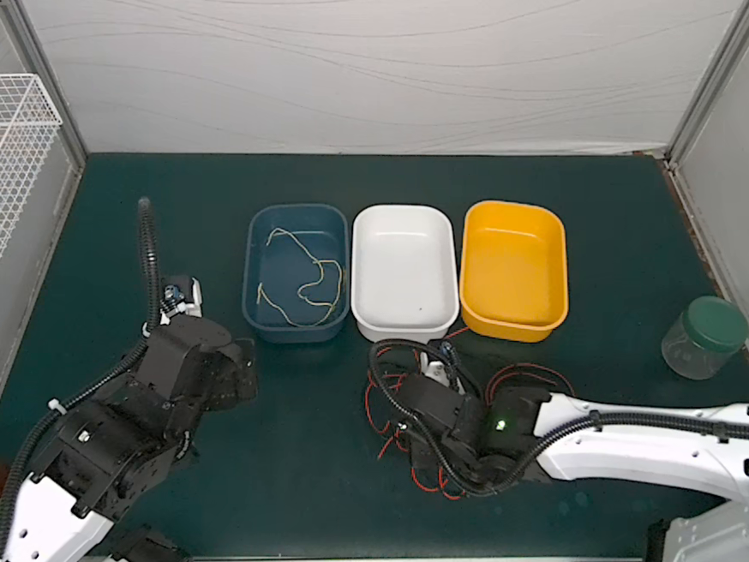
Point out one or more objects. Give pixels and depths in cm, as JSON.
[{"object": "yellow cable", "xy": [319, 262], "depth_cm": 106.7}, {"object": "green lid glass jar", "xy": [694, 346], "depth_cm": 88.1}, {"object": "blue plastic bin", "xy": [295, 267], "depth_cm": 106.6}]
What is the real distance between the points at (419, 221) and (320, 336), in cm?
25.3
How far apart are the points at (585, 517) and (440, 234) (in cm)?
46.8
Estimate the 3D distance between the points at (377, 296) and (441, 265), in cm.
12.8
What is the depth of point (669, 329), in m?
0.95
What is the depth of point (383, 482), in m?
0.84
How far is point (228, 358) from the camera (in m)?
0.56
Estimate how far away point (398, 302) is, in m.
1.02
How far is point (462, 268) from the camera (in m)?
0.99
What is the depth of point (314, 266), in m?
1.06
